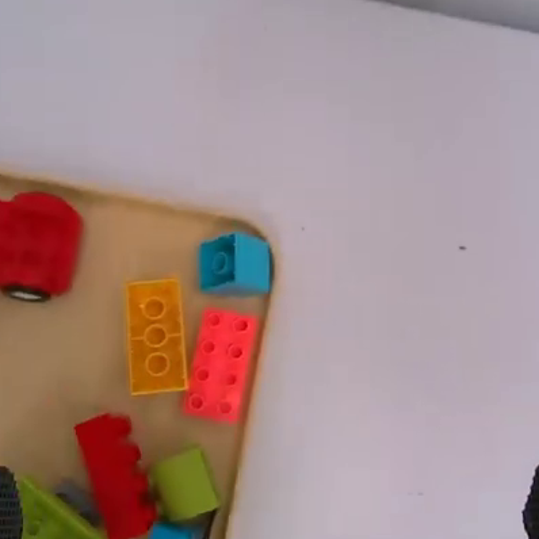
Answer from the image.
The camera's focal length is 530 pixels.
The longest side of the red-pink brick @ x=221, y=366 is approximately 0.065 m.
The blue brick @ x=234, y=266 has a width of 0.045 m.
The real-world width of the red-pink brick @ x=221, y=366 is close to 0.034 m.
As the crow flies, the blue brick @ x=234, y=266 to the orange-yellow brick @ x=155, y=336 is 0.061 m.
